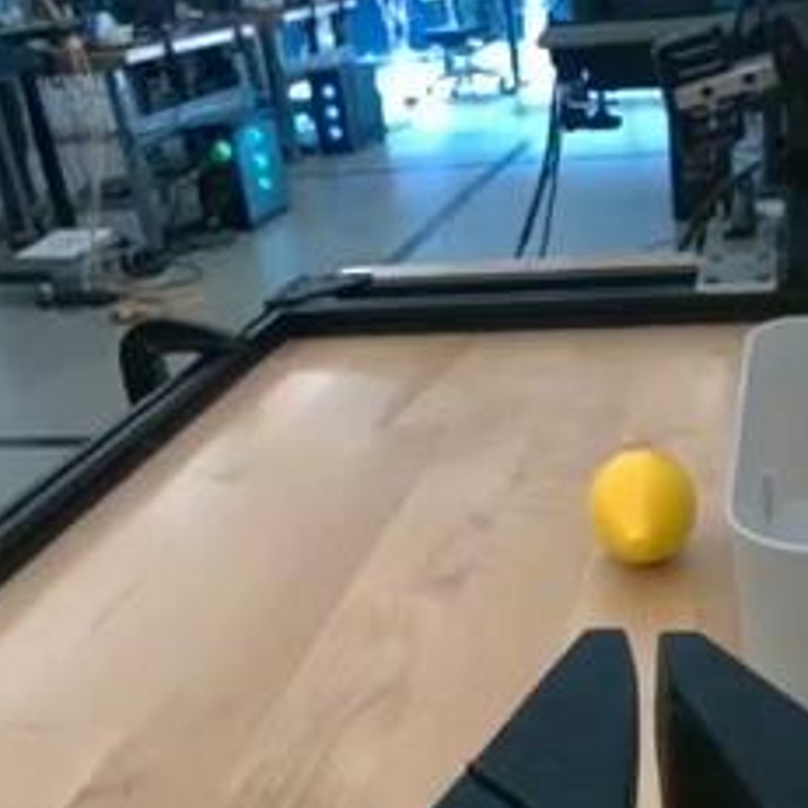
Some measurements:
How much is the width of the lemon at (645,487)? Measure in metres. That'd be about 0.041 m.
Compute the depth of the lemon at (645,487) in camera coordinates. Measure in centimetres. About 43.8 cm from the camera.
